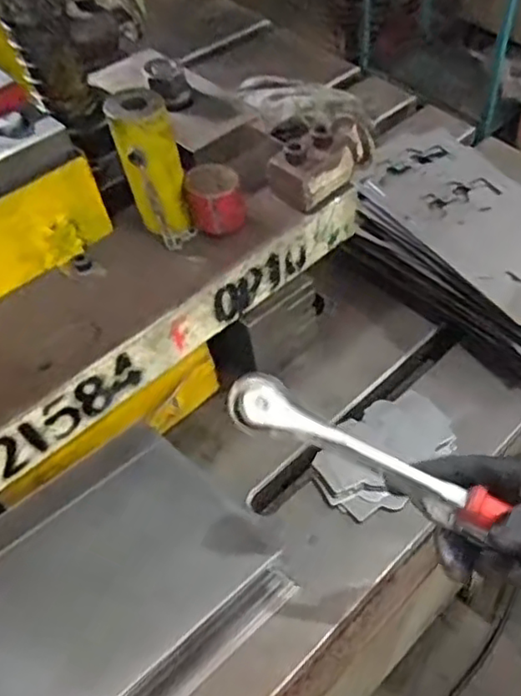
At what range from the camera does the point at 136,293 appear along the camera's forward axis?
50.8cm

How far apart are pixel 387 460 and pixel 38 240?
1.059 ft

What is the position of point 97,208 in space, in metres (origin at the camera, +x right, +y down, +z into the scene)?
(-0.112, -0.097, 0.542)

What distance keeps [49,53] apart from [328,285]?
30.7 cm

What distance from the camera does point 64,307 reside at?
0.515 metres

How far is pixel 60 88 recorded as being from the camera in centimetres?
56.0

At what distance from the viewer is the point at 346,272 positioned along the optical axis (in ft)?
2.250

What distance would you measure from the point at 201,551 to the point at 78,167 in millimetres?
286

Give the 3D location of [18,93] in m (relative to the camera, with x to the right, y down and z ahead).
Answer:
(-0.152, -0.164, 0.512)

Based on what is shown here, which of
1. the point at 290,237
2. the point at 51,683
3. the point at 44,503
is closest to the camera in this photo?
the point at 51,683

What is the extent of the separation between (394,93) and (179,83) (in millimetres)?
421

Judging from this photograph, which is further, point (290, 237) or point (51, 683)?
point (290, 237)

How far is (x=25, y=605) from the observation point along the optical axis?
38.7 centimetres

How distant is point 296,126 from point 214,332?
1.162 feet

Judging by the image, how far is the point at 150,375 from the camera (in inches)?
20.35

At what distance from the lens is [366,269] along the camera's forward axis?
0.671 m

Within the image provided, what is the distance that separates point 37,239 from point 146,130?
0.110m

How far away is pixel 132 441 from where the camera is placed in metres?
0.503

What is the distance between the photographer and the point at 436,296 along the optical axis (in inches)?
24.36

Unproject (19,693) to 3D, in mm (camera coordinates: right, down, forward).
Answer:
(-127, 192, 366)

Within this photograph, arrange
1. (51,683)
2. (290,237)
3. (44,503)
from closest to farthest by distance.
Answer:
(51,683) → (44,503) → (290,237)
